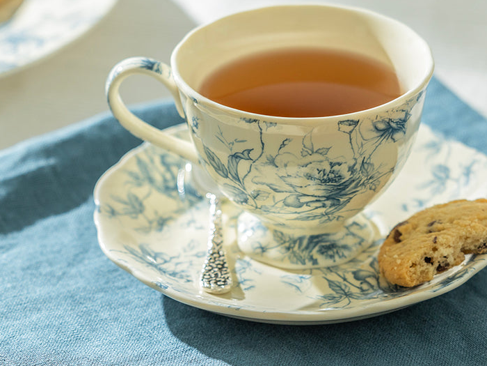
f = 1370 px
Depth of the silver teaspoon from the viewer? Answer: 49.4 centimetres or so.
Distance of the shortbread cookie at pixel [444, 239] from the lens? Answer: Estimated at 47.3 centimetres.
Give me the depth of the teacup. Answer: Estimated at 46.8 centimetres.
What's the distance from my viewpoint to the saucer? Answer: That's 48.6 centimetres.
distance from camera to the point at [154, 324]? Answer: Close to 48.2 centimetres.
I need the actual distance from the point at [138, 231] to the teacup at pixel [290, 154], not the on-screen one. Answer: Around 7.8 centimetres, point to point.
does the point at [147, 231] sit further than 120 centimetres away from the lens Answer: no
